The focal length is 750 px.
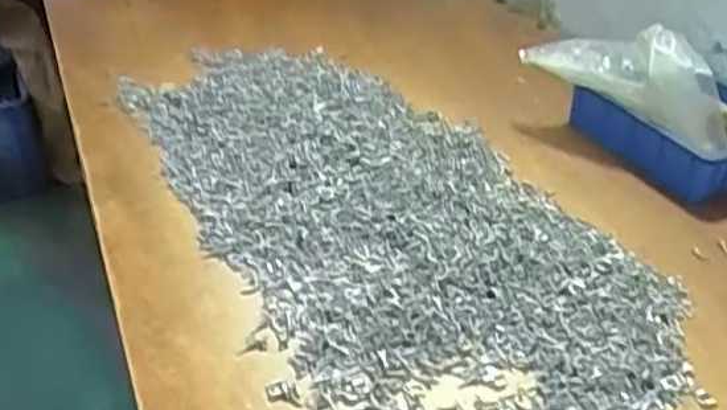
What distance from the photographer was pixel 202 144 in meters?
1.04

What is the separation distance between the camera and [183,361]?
27.28 inches

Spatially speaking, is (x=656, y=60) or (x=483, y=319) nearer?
(x=483, y=319)

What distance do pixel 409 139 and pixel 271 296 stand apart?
30.7 centimetres

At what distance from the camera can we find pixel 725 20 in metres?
0.93

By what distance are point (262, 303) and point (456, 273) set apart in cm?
19.7

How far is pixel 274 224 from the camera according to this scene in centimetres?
84.5

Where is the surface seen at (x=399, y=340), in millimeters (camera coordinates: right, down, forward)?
(34, 125, 695)

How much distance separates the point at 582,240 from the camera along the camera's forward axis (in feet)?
2.64

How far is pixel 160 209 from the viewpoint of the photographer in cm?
91.5

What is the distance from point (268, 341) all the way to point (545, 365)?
255 mm

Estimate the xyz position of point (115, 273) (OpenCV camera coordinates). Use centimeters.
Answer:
(-27.3, 7.5, 83.5)

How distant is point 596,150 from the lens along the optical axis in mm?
966

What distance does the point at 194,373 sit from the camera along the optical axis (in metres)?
0.68

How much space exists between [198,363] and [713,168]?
58.8 cm

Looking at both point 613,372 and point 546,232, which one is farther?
point 546,232

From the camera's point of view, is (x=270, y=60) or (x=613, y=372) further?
(x=270, y=60)

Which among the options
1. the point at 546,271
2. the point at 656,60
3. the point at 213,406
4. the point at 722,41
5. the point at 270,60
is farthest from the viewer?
the point at 270,60

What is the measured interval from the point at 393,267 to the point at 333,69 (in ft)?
1.53

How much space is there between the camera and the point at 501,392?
25.76 inches

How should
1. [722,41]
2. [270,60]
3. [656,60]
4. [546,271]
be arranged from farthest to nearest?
[270,60], [722,41], [656,60], [546,271]

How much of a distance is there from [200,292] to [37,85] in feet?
7.24

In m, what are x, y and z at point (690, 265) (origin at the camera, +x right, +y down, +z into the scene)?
(0.345, 0.063, 0.785)
